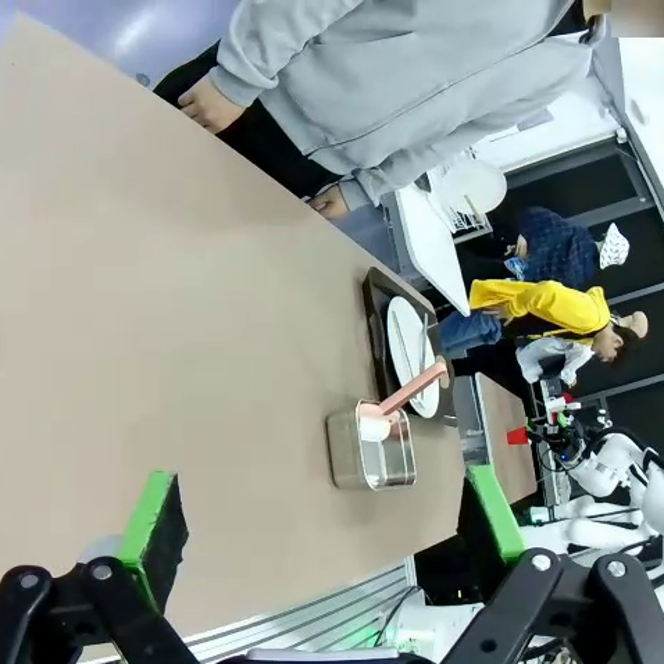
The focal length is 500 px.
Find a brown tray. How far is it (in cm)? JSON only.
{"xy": [379, 288], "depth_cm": 100.0}
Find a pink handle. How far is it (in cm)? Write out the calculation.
Position in the image: (395, 402)
Opposite edges: (380, 412), (445, 364)
Apparent span = √((445 − 380)² + (412 − 364)²) = 81 px
Physical span ≈ 12.1 cm
Distance from the camera = focal length × physical span ÷ apparent span = 500 × 12.1 ÷ 81 = 74.7 cm
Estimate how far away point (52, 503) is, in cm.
32.3
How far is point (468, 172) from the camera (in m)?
1.96
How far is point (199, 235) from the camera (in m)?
0.56
